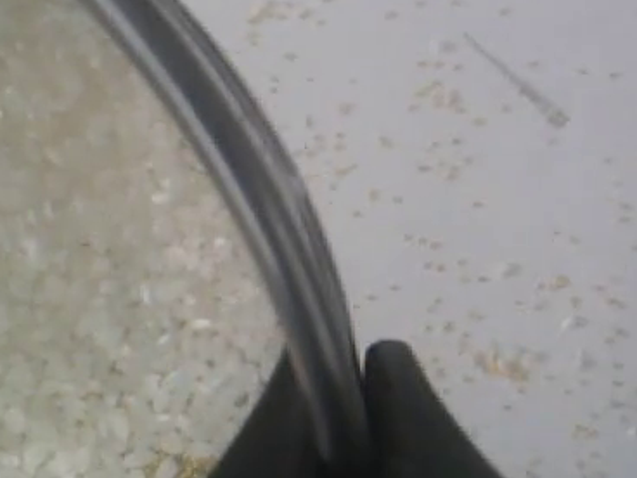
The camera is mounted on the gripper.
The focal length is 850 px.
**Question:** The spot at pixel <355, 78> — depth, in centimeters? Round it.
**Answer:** 23 centimeters

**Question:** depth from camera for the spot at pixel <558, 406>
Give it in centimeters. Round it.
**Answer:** 22 centimeters

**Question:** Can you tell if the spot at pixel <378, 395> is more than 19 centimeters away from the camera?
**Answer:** no

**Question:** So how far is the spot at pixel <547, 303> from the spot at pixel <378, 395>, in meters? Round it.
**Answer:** 0.13 meters

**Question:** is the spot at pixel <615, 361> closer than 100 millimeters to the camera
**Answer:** no

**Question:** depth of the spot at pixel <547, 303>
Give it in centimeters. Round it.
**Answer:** 22 centimeters

